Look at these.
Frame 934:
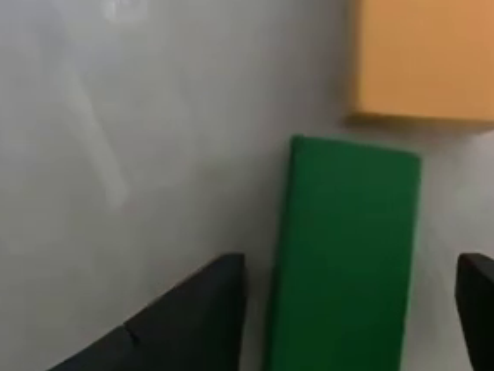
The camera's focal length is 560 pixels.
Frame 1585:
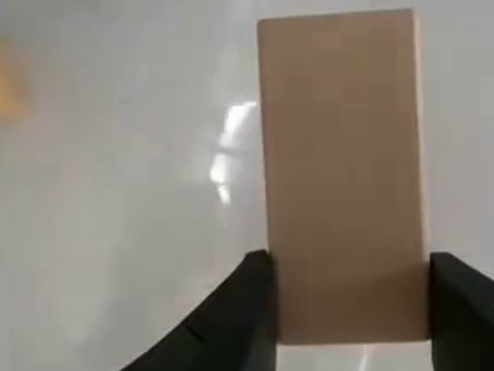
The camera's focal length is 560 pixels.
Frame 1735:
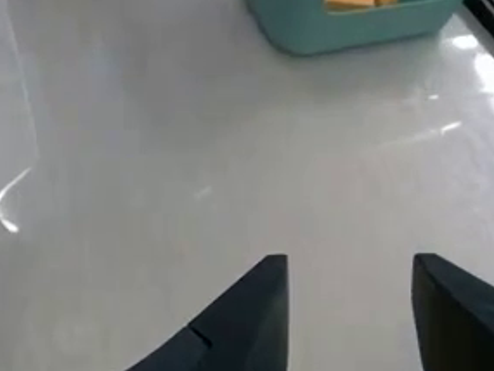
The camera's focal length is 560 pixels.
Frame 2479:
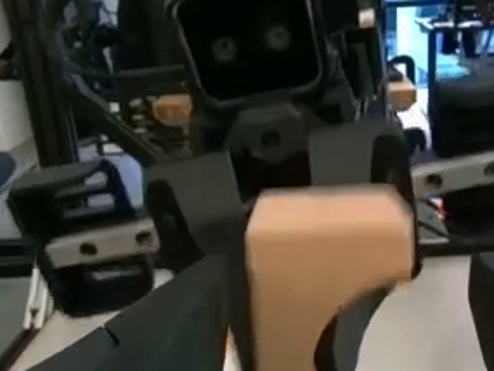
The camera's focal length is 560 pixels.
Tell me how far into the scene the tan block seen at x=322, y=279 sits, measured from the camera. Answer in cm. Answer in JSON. {"estimate_cm": 10.8}
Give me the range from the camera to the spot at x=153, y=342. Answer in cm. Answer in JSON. {"estimate_cm": 7.0}
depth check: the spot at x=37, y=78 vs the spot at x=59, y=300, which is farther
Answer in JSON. {"estimate": "spot at x=37, y=78"}
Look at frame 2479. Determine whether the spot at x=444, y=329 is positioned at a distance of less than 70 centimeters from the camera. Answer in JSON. {"estimate": true}
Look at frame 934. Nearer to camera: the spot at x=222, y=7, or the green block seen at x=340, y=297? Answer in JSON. {"estimate": "green block seen at x=340, y=297"}
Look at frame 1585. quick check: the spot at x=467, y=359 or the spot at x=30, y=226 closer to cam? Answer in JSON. {"estimate": "spot at x=467, y=359"}
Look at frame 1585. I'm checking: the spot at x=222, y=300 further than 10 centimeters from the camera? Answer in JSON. {"estimate": false}
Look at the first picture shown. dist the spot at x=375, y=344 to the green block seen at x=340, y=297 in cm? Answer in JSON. {"estimate_cm": 0.9}
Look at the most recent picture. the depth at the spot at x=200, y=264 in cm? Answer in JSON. {"estimate_cm": 9.9}
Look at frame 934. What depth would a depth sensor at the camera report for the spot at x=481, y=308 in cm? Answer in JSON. {"estimate_cm": 9.3}
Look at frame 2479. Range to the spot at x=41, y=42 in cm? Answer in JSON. {"estimate_cm": 61.0}
